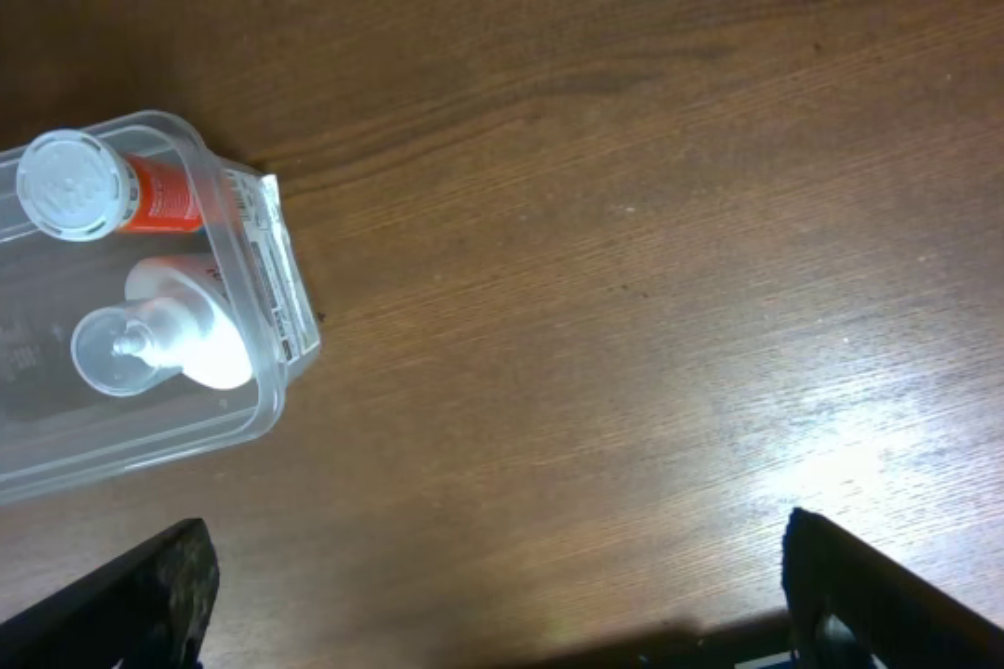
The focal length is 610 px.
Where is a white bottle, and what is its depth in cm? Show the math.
Location: (160, 335)
Edges: (76, 331), (231, 320)
Apparent size = √((231 - 76)² + (331 - 320)²) = 155 px
True size ≈ 5.5 cm
Distance = focal length × true size / apparent size = 610 × 5.5 / 155 = 21.6 cm
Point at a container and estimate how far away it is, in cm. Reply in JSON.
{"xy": [8, 433], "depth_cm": 36.0}
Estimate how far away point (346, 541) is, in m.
0.361
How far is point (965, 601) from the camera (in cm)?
34.7
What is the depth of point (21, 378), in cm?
35.4
